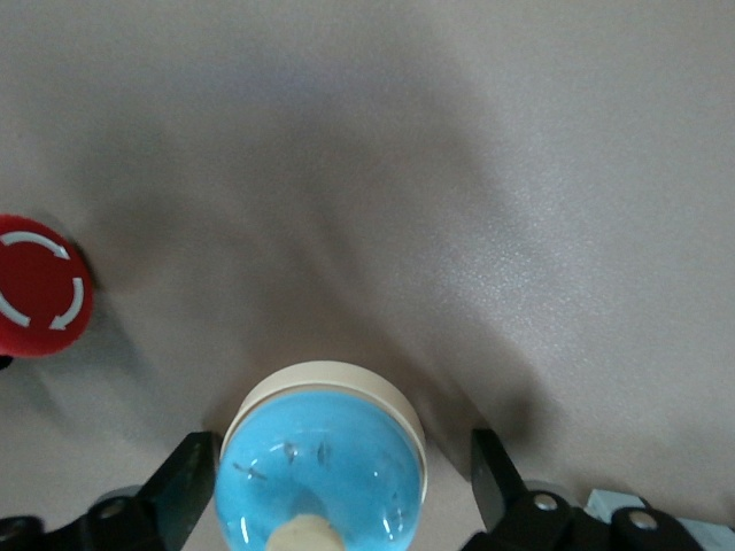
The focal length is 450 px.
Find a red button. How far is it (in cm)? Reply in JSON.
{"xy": [40, 288], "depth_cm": 11.6}
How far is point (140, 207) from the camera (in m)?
0.13
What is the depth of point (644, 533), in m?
0.09
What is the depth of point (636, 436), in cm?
14.0
